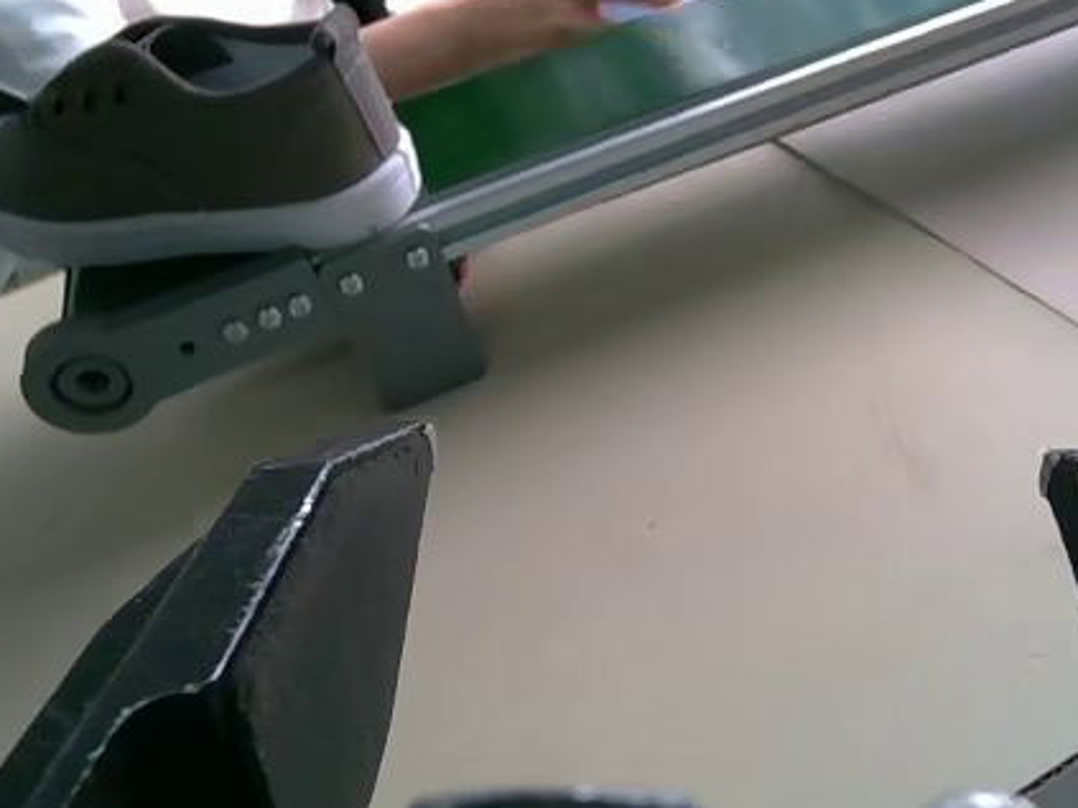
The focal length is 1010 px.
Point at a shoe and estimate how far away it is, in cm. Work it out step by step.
Location: (192, 136)
Edge pixels: (173, 18), (191, 254)
Apparent span = sqrt((191 - 173)^2 + (254 - 18)^2) = 237 px
Real span: about 6.9 cm
Depth = focal length * real span / apparent span = 1010 * 6.9 / 237 = 29.4 cm
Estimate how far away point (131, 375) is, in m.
0.297
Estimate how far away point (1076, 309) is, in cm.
32.4
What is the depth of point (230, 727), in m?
0.058
